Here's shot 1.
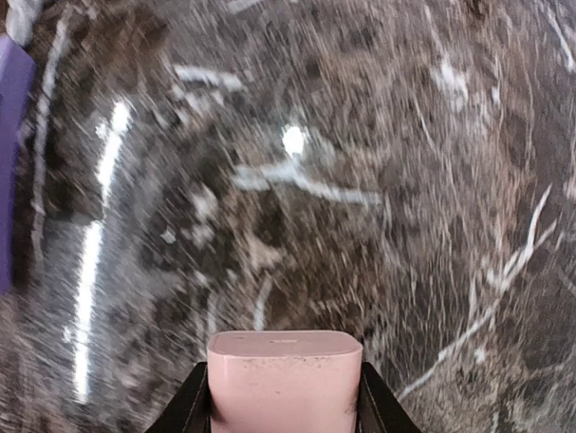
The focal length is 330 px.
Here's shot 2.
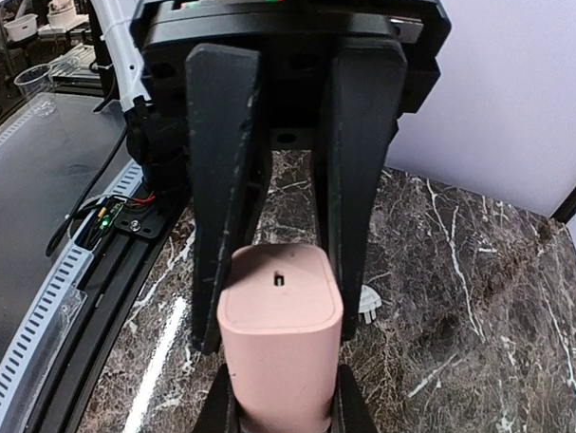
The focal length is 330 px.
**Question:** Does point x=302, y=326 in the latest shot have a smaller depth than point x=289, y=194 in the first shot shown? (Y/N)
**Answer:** Y

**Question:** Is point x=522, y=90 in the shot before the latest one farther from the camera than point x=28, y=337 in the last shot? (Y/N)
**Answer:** N

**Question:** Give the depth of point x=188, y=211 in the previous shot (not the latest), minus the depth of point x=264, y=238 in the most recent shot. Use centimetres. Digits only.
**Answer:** -27

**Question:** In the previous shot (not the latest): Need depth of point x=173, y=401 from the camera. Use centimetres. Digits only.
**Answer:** 7

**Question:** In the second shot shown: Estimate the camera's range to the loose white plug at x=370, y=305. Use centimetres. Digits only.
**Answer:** 33

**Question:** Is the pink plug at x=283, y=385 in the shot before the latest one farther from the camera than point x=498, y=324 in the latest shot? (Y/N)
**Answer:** N

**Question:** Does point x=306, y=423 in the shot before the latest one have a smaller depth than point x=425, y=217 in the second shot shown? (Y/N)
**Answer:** Y

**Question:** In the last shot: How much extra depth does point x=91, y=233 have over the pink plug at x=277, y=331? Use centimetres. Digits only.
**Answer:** 32

